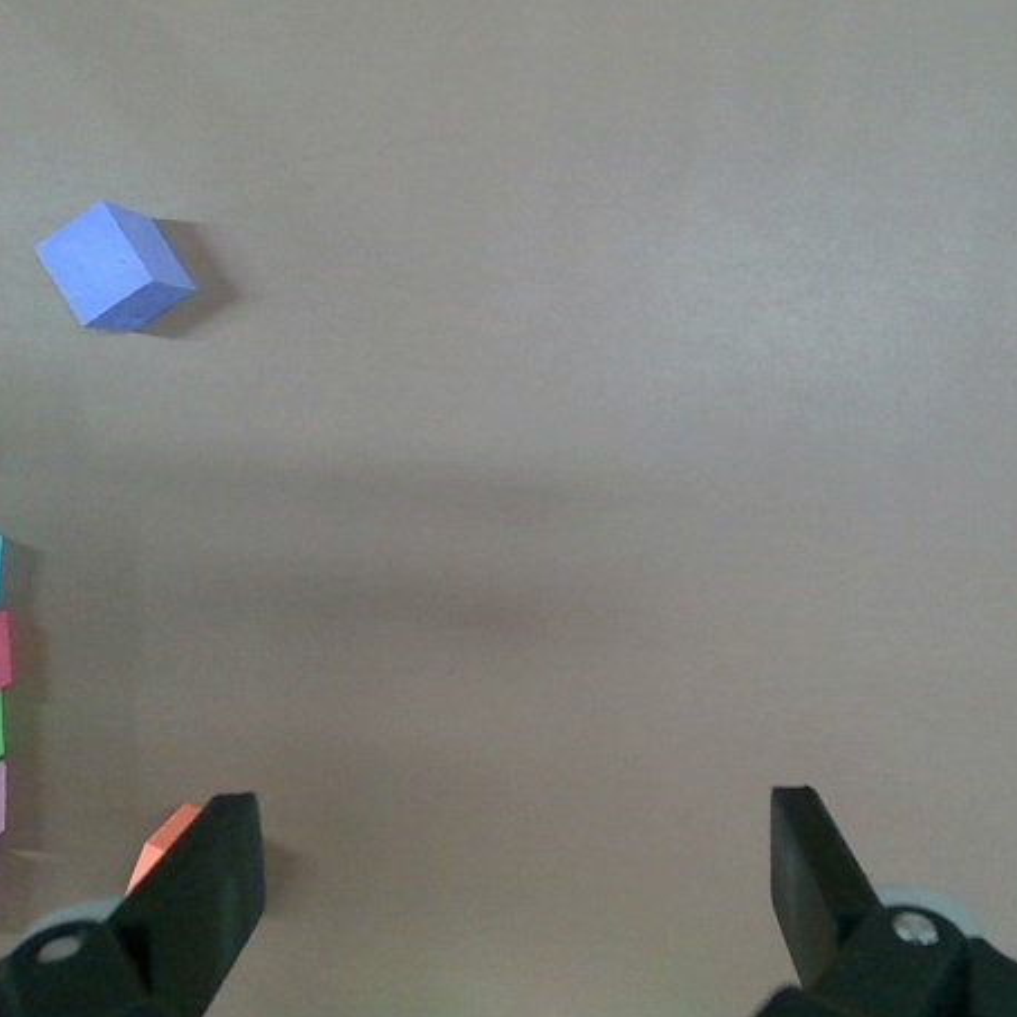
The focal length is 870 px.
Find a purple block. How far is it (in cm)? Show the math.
Position in the image: (110, 258)
Edge pixels: (80, 216), (149, 321)
Apparent span = sqrt((149 - 80)^2 + (321 - 216)^2) = 126 px
True span ≈ 8.1 cm
Depth = focal length * true span / apparent span = 870 * 8.1 / 126 = 55.9 cm
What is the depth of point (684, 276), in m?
0.607
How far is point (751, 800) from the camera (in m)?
0.655
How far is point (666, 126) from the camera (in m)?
0.594
